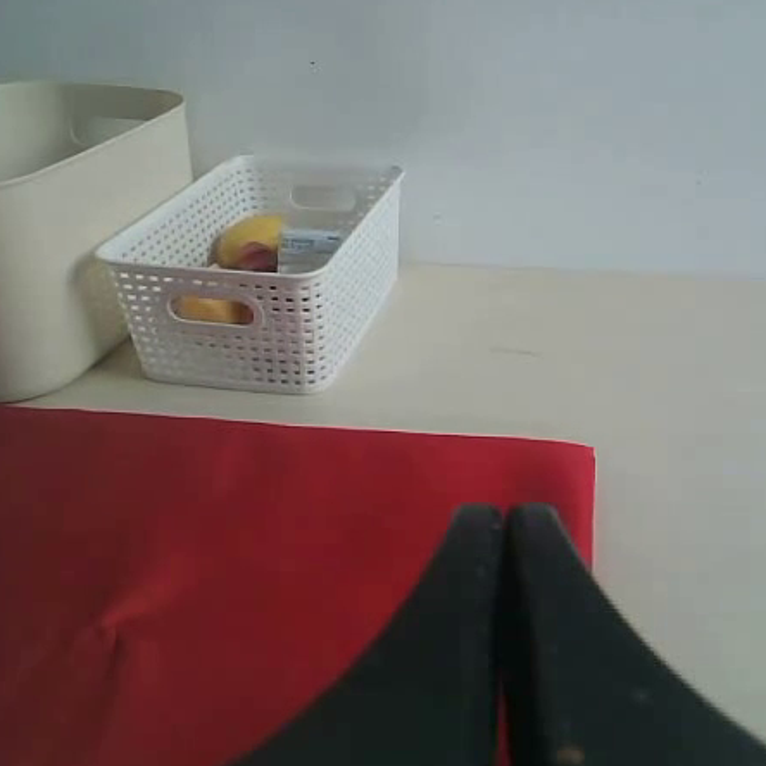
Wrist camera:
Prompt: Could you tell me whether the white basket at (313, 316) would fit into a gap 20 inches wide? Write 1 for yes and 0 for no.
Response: 1

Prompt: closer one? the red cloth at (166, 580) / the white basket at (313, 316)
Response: The red cloth is closer.

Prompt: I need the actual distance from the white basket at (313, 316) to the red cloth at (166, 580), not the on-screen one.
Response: Roughly 17.7 centimeters.

